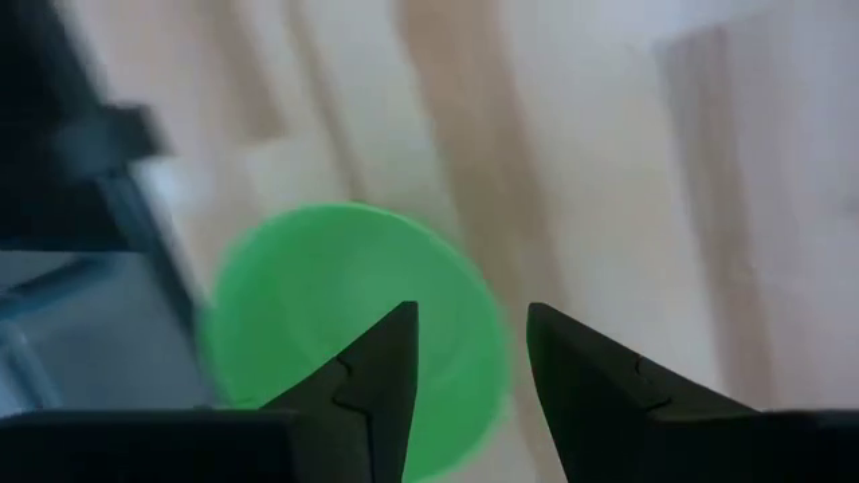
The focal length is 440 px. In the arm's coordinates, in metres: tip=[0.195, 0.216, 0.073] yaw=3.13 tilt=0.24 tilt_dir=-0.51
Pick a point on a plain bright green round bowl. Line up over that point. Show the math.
Plain bright green round bowl: pixel (336, 260)
Spot straight below the gripper: (496, 243)
Offset right in the image ≈ -0.072 m
Offset up in the image ≈ -0.011 m
Image right, in the arm's axes = (cos(yaw), sin(yaw)) = (cos(3.13), sin(3.13)) = (-1.000, 0.012)
Image up, in the arm's axes = (-sin(yaw), cos(yaw)) = (-0.012, -1.000)
Move = offset right * image right + offset up * image up = -0.072 * (-1.000, 0.012) + (-0.011) * (-0.012, -1.000) = (0.072, 0.010) m
New position = tip + move = (0.195, 0.216) + (0.072, 0.010) = (0.267, 0.226) m
Length of the move = sqrt(0.072^2 + 0.010^2) = 0.073 m
Lined up before the move (within 0.02 m)? 0.073 >= 0.02, so no
